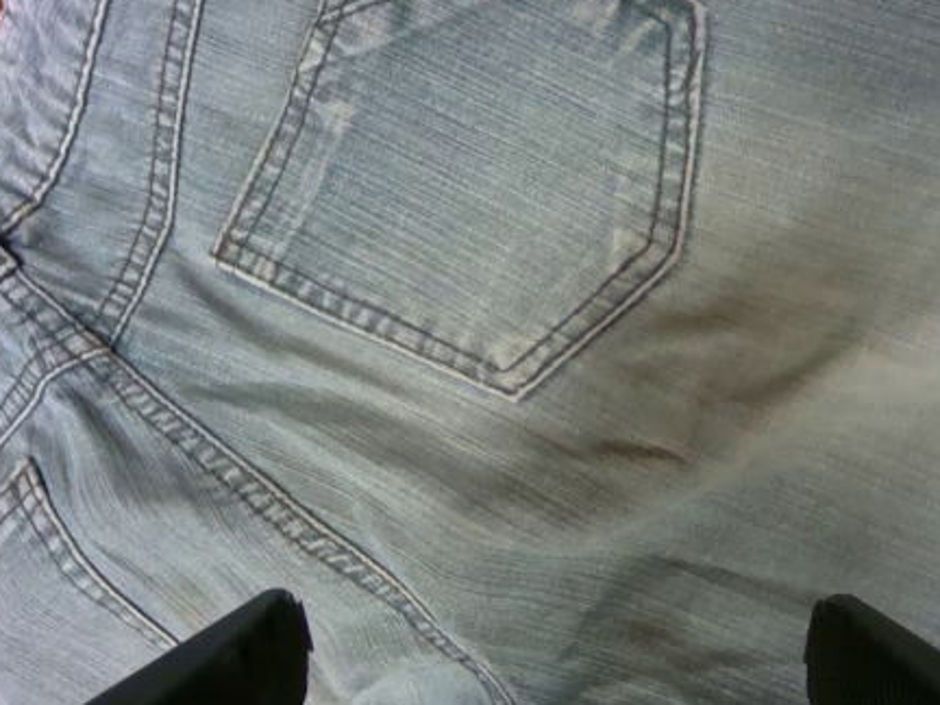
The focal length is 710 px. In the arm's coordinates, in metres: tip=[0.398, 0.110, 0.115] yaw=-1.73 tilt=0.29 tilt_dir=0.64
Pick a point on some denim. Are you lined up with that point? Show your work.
Denim: at (569, 320)
Going straight down, the gripper lands at: (641, 398)
Gap right in the image ≈ -0.022 m
Gap up in the image ≈ 0.023 m
Image right, in the arm's axes = (cos(yaw), sin(yaw)) = (cos(-1.73), sin(-1.73)) = (-0.159, -0.987)
Image up, in the arm's axes = (-sin(yaw), cos(yaw)) = (0.987, -0.159)
Move = gap right · image right + gap up · image up = -0.022 · (-0.159, -0.987) + 0.023 · (0.987, -0.159) = (0.026, 0.018) m
Target = tip + move = (0.398, 0.110) + (0.026, 0.018) = (0.424, 0.128) m
Distance to move = √(0.026² + 0.018²) = 0.032 m
Lined up (within 0.02 m)? 0.032 ≥ 0.02, so no
